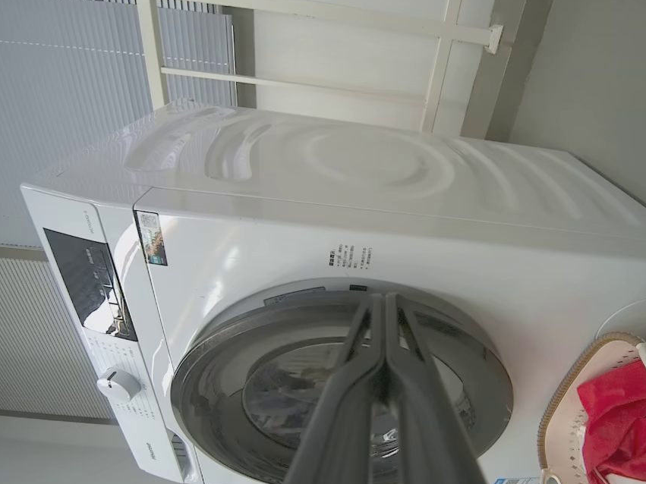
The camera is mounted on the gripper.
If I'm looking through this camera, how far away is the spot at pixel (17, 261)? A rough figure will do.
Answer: 68 inches
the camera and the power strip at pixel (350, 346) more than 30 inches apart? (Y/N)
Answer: I can't find the power strip in this picture.
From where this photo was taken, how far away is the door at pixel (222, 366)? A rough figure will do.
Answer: 19 inches
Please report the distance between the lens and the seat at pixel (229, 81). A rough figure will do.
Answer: I don't see the seat anywhere in the frame.
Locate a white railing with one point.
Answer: (313, 10)
